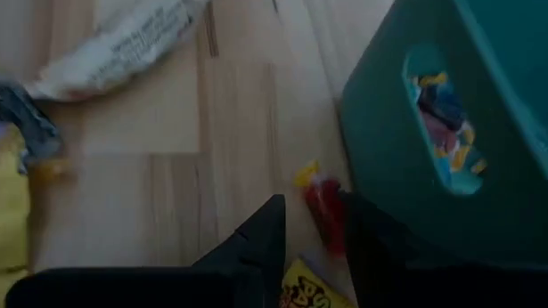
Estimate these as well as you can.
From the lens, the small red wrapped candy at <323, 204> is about 12 centimeters away.
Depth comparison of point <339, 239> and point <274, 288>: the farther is point <339, 239>.
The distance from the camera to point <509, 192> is 6 centimeters.
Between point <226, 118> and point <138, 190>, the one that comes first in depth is point <138, 190>.
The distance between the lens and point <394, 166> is 10 centimeters.
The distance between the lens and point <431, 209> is 9 centimeters.
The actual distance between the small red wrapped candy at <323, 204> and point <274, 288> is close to 5 centimeters.
